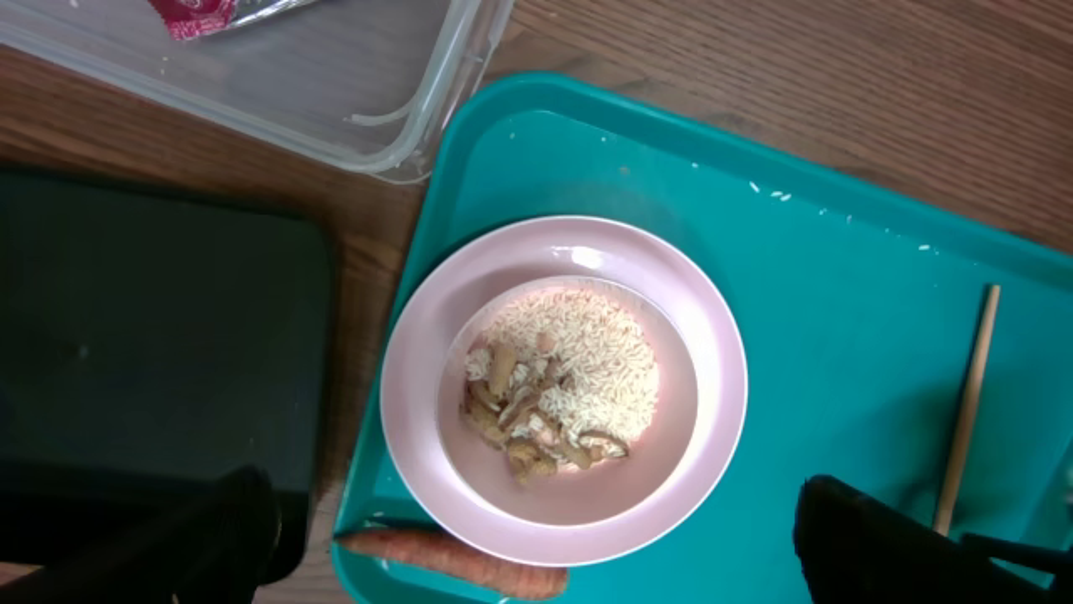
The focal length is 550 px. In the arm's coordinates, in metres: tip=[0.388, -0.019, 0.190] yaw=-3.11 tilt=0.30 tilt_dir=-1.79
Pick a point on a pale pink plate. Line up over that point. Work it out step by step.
Pale pink plate: at (557, 245)
Where the gripper would land: (508, 312)
Error right in the picture ≈ 0.024 m
Error up in the picture ≈ 0.033 m
Picture right, in the arm's axes = (cos(yaw), sin(yaw)) = (cos(-3.11), sin(-3.11)) = (-1.000, -0.032)
Picture up, in the arm's axes = (-sin(yaw), cos(yaw)) = (0.032, -1.000)
Move = error right × picture right + error up × picture up = 0.024 × (-1.000, -0.032) + 0.033 × (0.032, -1.000) = (-0.023, -0.034) m
Target = tip + move = (0.388, -0.019) + (-0.023, -0.034) = (0.365, -0.053) m
Length of the move = √((-0.023)² + (-0.034)²) = 0.041 m
Already lined up (within 0.02 m)? 0.041 ≥ 0.02, so no
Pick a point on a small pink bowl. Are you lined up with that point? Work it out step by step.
Small pink bowl: at (575, 497)
Where the gripper would land: (508, 312)
Error right in the picture ≈ 0.033 m
Error up in the picture ≈ -0.092 m
Picture right, in the arm's axes = (cos(yaw), sin(yaw)) = (cos(-3.11), sin(-3.11)) = (-1.000, -0.032)
Picture up, in the arm's axes = (-sin(yaw), cos(yaw)) = (0.032, -1.000)
Move = error right × picture right + error up × picture up = 0.033 × (-1.000, -0.032) + (-0.092) × (0.032, -1.000) = (-0.036, 0.091) m
Target = tip + move = (0.388, -0.019) + (-0.036, 0.091) = (0.352, 0.072) m
Length of the move = √((-0.036)² + 0.091²) = 0.098 m
Lined up (within 0.02 m)? 0.098 ≥ 0.02, so no
